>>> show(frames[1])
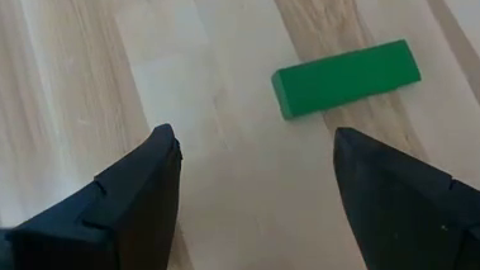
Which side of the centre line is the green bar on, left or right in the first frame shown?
Right
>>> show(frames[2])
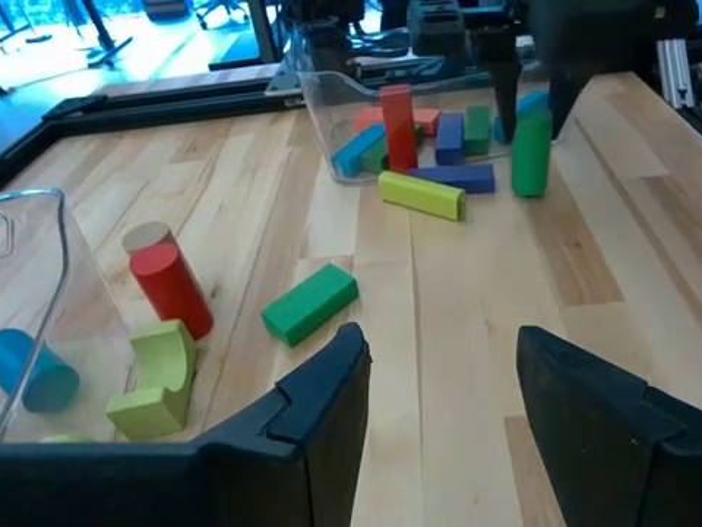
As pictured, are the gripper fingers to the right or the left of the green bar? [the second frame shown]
Left
